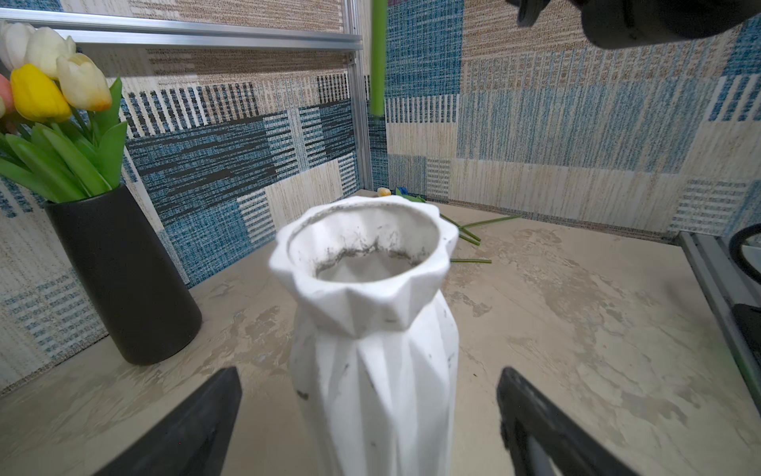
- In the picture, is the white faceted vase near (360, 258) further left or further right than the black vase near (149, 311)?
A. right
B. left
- A. right
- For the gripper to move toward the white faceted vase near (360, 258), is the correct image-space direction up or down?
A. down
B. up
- B. up
